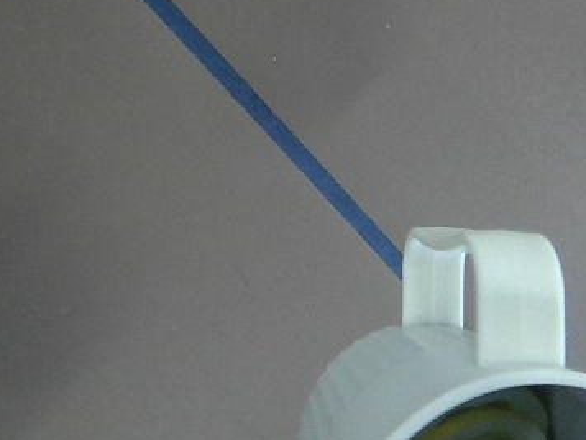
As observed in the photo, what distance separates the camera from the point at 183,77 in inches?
14.35

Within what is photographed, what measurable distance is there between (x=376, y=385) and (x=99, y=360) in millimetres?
207

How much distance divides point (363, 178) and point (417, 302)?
0.488 ft

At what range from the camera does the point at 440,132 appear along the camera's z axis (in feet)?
1.311

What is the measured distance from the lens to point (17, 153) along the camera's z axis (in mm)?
353

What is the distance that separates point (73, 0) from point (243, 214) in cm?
13.1

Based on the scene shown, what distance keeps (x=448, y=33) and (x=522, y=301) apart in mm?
225

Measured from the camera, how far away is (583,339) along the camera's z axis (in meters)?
0.440

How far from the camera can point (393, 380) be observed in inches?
8.15

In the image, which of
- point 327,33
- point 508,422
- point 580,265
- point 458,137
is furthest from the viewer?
point 580,265

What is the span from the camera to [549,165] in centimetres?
41.7

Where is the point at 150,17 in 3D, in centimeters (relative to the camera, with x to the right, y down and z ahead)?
(-6.8, -9.6, 35.6)

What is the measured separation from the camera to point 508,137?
409 mm

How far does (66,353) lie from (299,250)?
0.125m

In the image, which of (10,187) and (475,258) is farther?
(10,187)

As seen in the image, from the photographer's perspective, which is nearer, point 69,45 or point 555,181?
point 69,45

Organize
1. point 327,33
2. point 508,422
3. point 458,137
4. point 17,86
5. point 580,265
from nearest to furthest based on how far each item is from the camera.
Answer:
point 508,422, point 17,86, point 327,33, point 458,137, point 580,265

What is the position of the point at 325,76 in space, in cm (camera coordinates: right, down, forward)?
(1.7, -7.2, 38.1)

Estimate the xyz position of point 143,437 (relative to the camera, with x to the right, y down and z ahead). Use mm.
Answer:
(-75, 108, 390)

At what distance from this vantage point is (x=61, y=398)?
0.377 m

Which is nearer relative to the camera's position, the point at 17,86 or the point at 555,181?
the point at 17,86

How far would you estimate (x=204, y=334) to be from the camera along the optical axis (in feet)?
1.274

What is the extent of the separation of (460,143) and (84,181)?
0.635 feet
